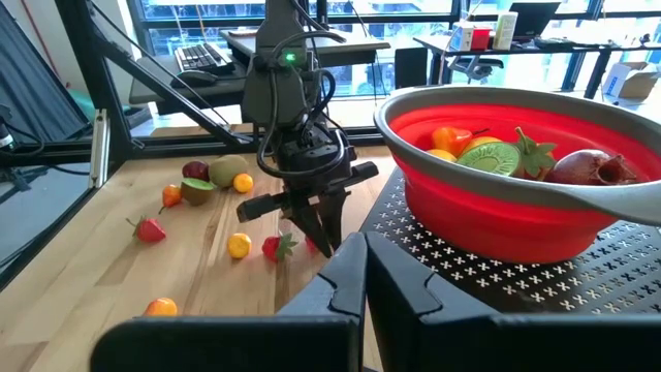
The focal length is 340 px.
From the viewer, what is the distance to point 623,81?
11.317ft

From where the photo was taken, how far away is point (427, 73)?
11.241ft

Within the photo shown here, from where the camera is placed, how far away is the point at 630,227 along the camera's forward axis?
26.3cm

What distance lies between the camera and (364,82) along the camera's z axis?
3663 millimetres

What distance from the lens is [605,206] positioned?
14.2 centimetres

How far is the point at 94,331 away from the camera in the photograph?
0.34 meters

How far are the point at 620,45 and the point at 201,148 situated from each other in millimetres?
2870

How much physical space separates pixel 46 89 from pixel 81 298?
3166mm

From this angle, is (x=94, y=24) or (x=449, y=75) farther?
(x=449, y=75)

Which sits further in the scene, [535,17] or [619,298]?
[535,17]

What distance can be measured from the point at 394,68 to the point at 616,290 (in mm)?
3607

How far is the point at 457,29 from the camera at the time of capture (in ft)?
7.13

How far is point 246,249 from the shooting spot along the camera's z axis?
0.43m

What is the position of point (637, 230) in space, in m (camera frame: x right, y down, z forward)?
(0.234, 0.035, 0.257)

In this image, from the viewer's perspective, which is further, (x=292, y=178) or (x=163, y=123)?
(x=163, y=123)

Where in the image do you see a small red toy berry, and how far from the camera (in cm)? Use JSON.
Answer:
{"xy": [273, 246], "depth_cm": 42.1}

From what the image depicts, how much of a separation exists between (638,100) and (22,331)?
4926mm

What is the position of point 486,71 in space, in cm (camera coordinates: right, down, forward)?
(146.8, -111.7, 326.2)
